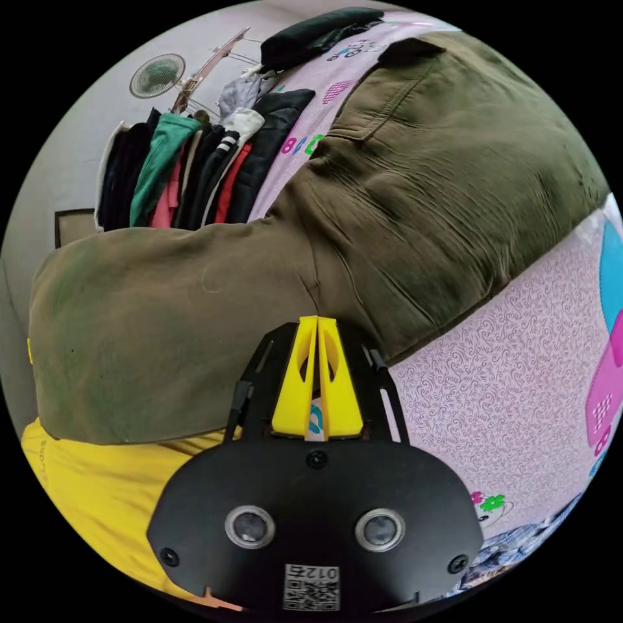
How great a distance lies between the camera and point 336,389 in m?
0.073

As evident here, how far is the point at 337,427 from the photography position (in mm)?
59

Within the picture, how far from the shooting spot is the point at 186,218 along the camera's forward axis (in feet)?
1.183

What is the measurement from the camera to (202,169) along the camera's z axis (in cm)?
29.9

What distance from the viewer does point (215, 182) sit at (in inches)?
12.91

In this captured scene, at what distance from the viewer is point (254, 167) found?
1.112 feet
